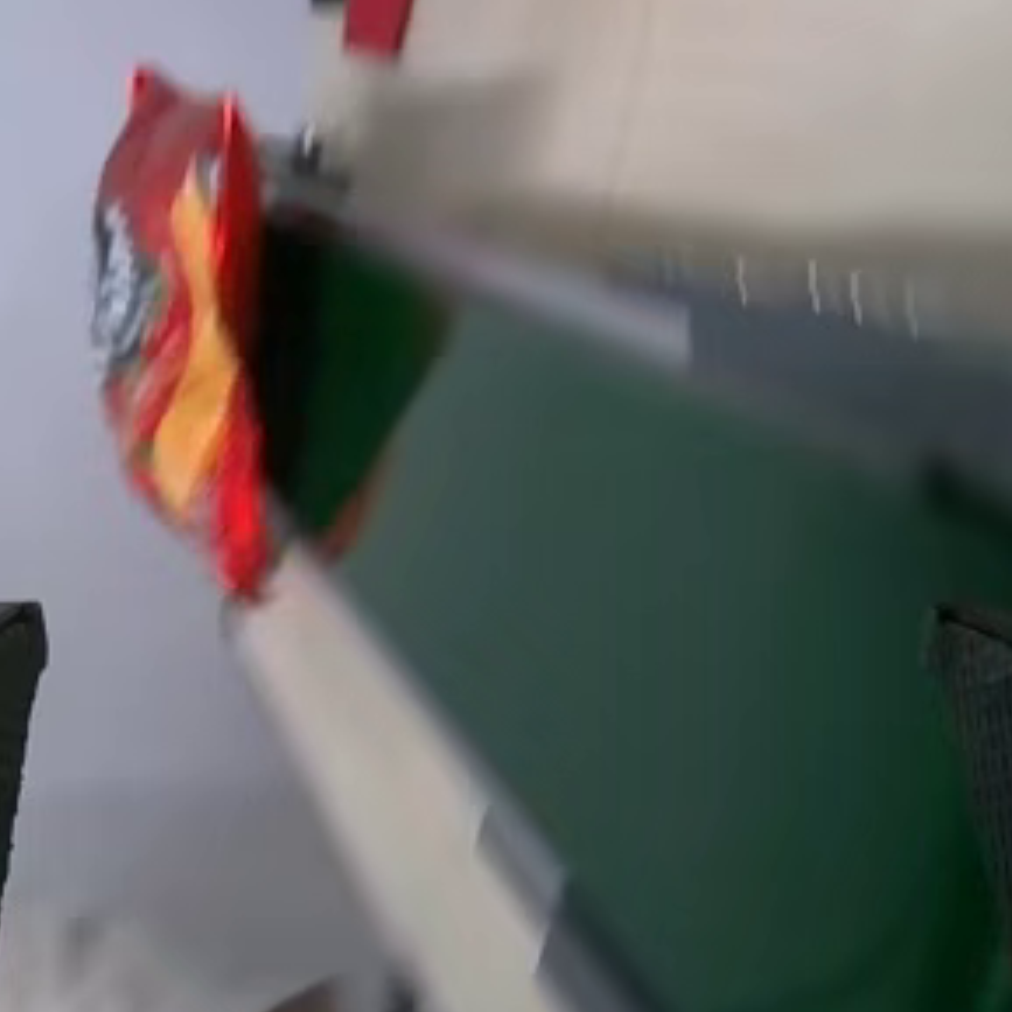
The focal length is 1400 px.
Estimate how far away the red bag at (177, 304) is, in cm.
44.1
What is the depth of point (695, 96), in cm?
34.1
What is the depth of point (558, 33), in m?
0.415
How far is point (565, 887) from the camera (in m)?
0.215
